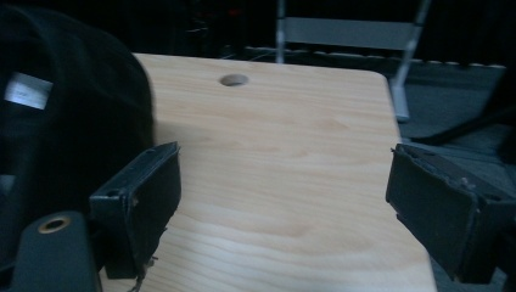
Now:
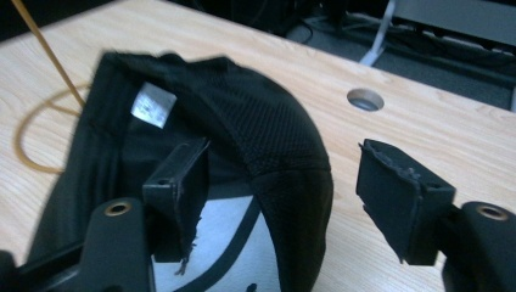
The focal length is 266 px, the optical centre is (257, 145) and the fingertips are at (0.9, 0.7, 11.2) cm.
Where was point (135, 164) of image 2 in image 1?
[13, 140]
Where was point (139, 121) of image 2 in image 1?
[17, 105]
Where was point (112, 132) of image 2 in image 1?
out of view
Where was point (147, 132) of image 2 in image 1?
[28, 113]
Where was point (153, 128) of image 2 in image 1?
[33, 109]
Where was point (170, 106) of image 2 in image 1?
[49, 90]
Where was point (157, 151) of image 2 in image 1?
[32, 127]
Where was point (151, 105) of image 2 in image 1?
[28, 91]
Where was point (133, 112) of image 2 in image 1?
[9, 98]
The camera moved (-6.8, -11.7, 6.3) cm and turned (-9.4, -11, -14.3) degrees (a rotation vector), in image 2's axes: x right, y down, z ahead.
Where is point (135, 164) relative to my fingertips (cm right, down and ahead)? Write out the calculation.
In image 1: (13, 140)
Lens distortion: small
Without the rotation = (13, 140) rotated by (9.4, 11, 14.3) degrees = (100, 51)
Parallax in y = 51 − 164 = -113 px
Pixels from centre = 51 − 145 = -94 px
Depth = (focal length × move down − pixels from centre × move ahead) ÷ parallax = (266 × (-11.7) − (-94) × 6.3) ÷ (-113) = (-3112.2 − (-592.2)) ÷ (-113) = -2520 ÷ (-113) = 22.3 cm
Right of the camera = (x − centre x) × depth ÷ focal length = (135 − 257) × 22.3 ÷ 266 = -10.2 cm
Down from the camera = (y − centre y) × depth ÷ focal length = (164 − 145) × 22.3 ÷ 266 = 1.6 cm
Offset = (right, down, depth) − fingertips = (-10.2, 1.6, 22.3) − (0.9, 0.7, 11.2) = (-11.1, 0.9, 11.1) cm
Is that point where the fingertips would close? no
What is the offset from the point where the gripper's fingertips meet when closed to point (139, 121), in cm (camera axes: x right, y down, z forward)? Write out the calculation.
In image 1: (17, 105)
Lens distortion: small
Without the rotation = (17, 105) rotated by (9.4, 11, 14.3) degrees = (107, 20)
Parallax in y = 20 − 121 = -101 px
Pixels from centre = 20 − 145 = -125 px
Depth = (focal length × move down − pixels from centre × move ahead) ÷ parallax = (266 × (-11.7) − (-125) × 6.3) ÷ (-101) = (-3112.2 − (-787.5)) ÷ (-101) = -2324.7 ÷ (-101) = 23.0 cm
Right of the camera = (x − centre x) × depth ÷ focal length = (139 − 257) × 23.0 ÷ 266 = -10.2 cm
Down from the camera = (y − centre y) × depth ÷ focal length = (121 − 145) × 23.0 ÷ 266 = -2.1 cm
Offset = (right, down, depth) − fingertips = (-10.2, -2.1, 23.0) − (0.9, 0.7, 11.2) = (-11.1, -2.8, 11.8) cm
Is that point where the fingertips would close? no
